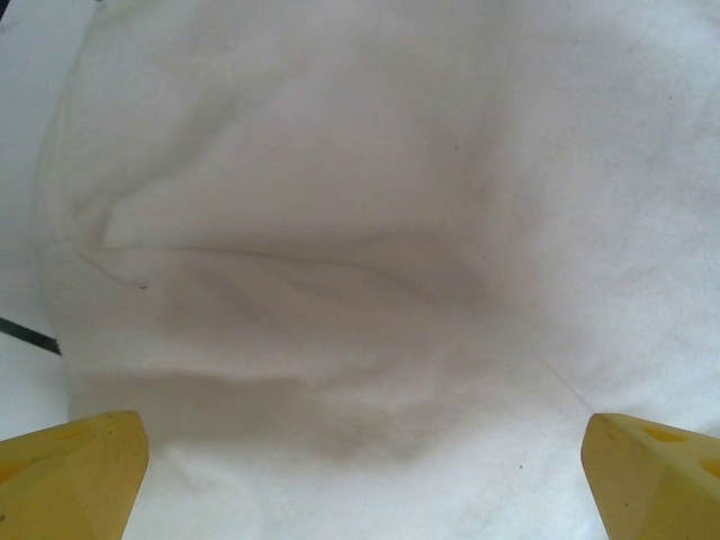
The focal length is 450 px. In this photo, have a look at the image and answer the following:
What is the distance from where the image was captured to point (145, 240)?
0.422 feet

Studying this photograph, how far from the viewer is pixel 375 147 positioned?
134 millimetres

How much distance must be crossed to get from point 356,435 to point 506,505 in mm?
54

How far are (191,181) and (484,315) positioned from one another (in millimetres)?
97

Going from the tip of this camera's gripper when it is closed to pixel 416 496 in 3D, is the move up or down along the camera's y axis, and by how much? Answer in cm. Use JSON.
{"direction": "down", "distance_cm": 3.6}

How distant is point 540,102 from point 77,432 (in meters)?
0.149

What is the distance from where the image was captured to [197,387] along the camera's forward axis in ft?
0.432

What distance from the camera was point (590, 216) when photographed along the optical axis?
142 millimetres

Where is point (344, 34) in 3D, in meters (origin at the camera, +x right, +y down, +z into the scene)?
(-0.004, -0.072, 0.133)

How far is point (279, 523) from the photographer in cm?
13.6

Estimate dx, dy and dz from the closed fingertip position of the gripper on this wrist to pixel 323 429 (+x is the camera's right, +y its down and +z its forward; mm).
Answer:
(-12, 14, 42)

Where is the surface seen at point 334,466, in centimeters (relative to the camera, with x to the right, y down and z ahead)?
(-0.7, 6.0, 13.6)

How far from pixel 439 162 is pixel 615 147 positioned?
0.193 feet

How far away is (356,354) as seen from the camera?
13.6 cm

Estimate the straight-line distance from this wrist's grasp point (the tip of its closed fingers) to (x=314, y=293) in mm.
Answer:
50

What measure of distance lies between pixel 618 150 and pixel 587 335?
61mm

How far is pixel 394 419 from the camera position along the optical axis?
5.41 inches

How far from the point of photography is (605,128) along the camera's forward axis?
0.142 metres

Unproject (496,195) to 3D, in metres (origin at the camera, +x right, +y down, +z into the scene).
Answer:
(0.043, -0.024, 0.138)

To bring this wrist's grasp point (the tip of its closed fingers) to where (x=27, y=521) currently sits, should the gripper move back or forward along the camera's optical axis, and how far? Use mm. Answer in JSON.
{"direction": "back", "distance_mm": 31}

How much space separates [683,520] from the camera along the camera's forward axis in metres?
0.067
